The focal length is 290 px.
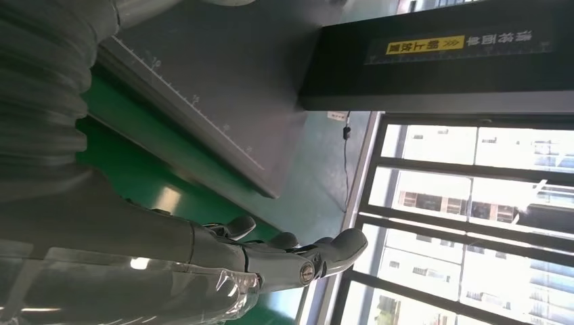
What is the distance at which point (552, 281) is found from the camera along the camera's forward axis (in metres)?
2.26

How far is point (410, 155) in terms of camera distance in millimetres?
3043

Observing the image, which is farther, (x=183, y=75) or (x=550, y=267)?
(x=550, y=267)

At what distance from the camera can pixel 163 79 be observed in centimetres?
24.9

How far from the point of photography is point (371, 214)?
9.706 ft

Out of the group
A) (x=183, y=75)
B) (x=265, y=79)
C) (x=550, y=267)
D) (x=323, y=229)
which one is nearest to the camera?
(x=183, y=75)

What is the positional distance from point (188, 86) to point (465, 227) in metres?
2.97

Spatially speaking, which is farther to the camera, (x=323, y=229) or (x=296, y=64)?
(x=323, y=229)

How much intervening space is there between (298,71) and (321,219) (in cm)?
34.6

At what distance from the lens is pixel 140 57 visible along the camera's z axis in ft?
0.75

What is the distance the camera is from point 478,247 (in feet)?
8.27

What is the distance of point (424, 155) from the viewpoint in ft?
9.79

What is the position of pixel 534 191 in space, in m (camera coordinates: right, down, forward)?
(2.163, 0.216, 2.511)

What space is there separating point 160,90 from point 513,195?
316.2 centimetres

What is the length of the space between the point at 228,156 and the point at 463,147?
10.233 feet

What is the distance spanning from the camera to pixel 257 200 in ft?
1.44

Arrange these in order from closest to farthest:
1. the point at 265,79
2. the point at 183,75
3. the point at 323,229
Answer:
the point at 183,75, the point at 265,79, the point at 323,229

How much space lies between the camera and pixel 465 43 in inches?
13.33

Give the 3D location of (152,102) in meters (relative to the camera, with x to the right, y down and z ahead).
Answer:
(-0.116, -0.056, 0.253)

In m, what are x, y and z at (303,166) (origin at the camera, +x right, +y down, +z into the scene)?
(0.032, 0.001, 0.532)

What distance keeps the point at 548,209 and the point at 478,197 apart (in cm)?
49.7

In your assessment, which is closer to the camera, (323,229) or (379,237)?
(323,229)

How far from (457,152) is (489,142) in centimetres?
28.9
